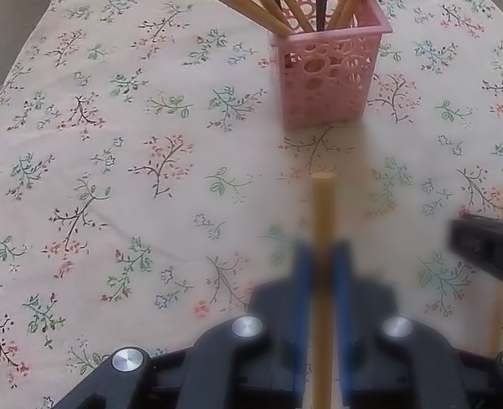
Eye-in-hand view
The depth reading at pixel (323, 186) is twelve centimetres.
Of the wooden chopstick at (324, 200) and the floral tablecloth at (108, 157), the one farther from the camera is the floral tablecloth.
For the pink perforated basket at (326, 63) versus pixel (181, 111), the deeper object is pixel (181, 111).
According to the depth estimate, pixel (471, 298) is twenty-three centimetres from the camera.
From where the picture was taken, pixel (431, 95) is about thirty centimetres away.
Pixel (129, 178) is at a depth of thirty centimetres.
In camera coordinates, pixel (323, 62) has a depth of twenty-three centimetres.
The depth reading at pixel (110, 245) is twenty-eight centimetres.
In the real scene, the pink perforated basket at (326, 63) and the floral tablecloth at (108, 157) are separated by nineteen centimetres, point to point.
